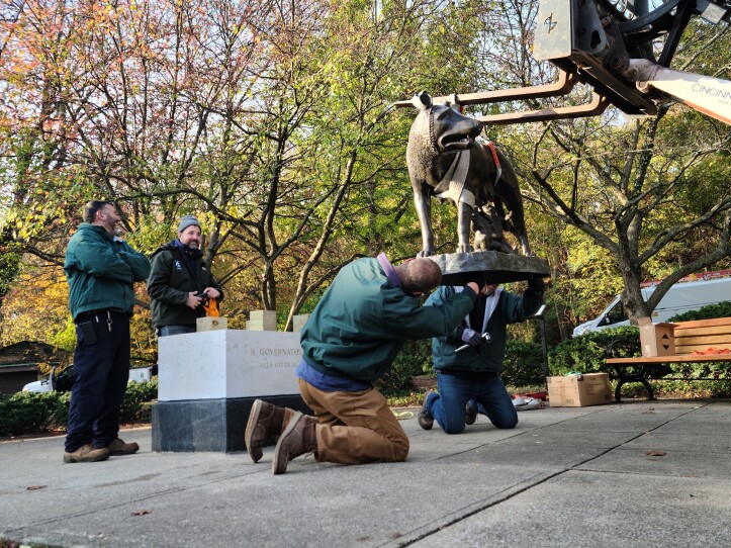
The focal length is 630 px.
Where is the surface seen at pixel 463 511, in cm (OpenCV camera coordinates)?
(42, 102, 271)

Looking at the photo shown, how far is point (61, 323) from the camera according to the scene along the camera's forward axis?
77.1 feet

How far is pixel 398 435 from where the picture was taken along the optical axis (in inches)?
167

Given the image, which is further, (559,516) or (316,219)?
(316,219)

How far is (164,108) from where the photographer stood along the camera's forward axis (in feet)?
39.4

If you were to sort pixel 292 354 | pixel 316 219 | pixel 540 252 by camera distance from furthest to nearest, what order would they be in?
pixel 540 252 → pixel 316 219 → pixel 292 354

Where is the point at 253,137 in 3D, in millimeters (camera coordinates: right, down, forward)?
(-2110, -2574, 11695)

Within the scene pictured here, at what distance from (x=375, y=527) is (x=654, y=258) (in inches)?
921

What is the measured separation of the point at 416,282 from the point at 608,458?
1661mm

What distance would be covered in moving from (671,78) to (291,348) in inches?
158

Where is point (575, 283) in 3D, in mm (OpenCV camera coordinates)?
(7870, 360, 23672)

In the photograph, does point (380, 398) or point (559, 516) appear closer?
point (559, 516)

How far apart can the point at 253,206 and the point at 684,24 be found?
9.80 m

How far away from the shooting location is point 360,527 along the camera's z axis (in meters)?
2.55

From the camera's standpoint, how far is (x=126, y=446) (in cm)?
559

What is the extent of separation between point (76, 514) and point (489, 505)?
1983 mm

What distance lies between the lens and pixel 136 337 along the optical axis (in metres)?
21.5

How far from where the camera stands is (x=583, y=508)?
2723 millimetres

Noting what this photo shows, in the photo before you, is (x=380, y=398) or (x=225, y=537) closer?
(x=225, y=537)

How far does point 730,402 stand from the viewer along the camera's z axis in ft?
28.1

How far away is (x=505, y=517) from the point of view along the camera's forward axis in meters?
2.61

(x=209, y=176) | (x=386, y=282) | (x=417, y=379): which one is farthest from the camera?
(x=417, y=379)

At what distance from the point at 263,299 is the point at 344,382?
27.2ft
